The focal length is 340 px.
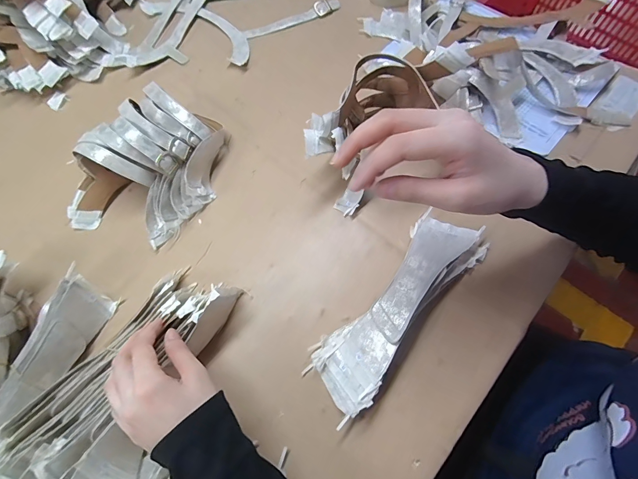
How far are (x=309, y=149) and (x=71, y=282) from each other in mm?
301

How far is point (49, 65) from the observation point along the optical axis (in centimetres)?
52.9

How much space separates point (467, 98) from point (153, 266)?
484 millimetres

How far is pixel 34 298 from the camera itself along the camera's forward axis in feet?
1.383

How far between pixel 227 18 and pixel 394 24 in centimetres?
29.3

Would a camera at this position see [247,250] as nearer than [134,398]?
No

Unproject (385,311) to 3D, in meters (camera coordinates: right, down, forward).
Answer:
(0.069, 0.075, 0.359)

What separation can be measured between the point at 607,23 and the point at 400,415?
1.025 m

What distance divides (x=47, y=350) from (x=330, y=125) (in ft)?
1.252

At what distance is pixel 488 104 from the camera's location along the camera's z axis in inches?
19.42

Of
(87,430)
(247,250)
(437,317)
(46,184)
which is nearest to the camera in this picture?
(87,430)

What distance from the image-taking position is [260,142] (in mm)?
502

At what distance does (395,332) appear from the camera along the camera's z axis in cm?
34.6

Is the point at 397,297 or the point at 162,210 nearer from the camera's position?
the point at 397,297

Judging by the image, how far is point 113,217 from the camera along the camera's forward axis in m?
0.462

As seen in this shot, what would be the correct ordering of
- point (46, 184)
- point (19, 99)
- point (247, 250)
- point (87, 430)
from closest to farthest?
point (87, 430) → point (247, 250) → point (46, 184) → point (19, 99)

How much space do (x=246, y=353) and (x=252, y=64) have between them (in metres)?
0.453

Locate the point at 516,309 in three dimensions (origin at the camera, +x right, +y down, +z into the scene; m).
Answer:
(0.225, 0.080, 0.391)

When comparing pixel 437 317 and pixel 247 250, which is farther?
pixel 247 250

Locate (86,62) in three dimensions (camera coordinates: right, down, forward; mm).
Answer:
(-379, -288, 561)

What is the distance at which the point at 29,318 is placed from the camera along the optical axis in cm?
40.2

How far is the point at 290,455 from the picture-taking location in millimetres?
342

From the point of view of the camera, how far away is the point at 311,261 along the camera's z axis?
42.0 cm
